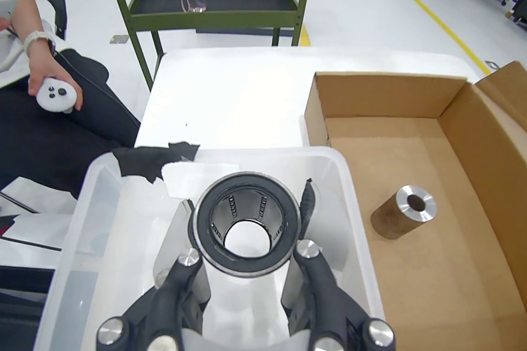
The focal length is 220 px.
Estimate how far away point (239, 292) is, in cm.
21.3
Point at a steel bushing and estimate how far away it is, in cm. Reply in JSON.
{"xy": [403, 217], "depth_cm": 19.7}
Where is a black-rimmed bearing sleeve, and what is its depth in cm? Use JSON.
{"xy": [246, 268], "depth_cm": 9.8}
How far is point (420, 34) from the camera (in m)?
1.63
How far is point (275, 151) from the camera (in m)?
0.17
